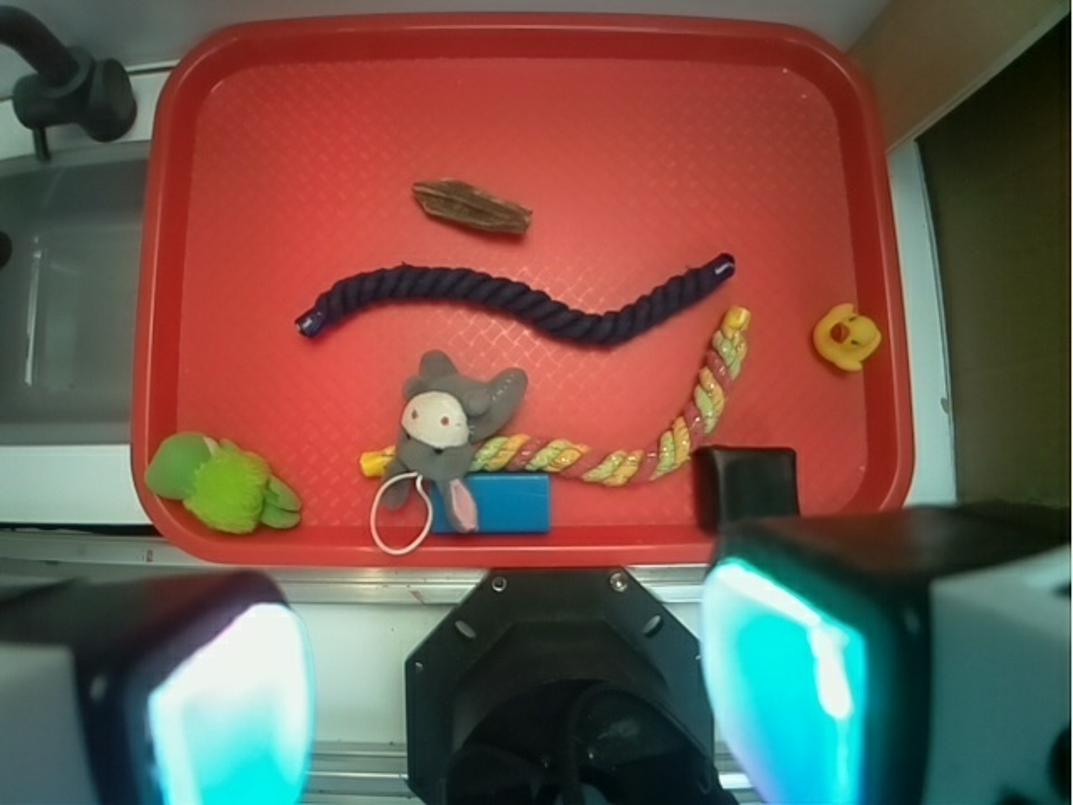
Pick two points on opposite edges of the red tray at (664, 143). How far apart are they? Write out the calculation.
True size ≈ 40.9 cm
Opposite edges: (141, 290), (899, 290)
Size in the image = 899 − 141 = 758 px
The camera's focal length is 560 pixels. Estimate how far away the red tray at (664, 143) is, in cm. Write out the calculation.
Depth = focal length × true size / size in the image = 560 × 40.9 / 758 = 30.2 cm
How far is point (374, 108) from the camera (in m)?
0.311
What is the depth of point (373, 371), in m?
0.297
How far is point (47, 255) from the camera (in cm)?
31.4
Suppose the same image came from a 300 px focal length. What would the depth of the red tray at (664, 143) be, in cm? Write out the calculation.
Depth = focal length × true size / size in the image = 300 × 40.9 / 758 = 16.2 cm
